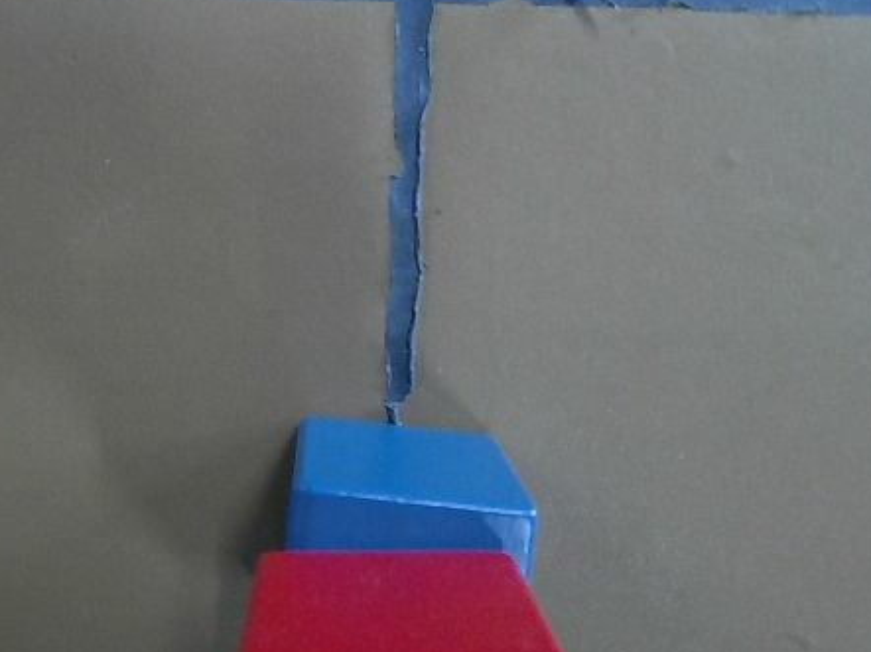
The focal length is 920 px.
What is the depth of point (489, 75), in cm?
22.8
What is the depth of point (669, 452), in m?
0.24
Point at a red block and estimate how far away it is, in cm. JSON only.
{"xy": [341, 621], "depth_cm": 14.9}
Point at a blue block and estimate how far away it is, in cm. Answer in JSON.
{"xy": [377, 487], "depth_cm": 18.9}
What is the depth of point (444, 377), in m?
0.23
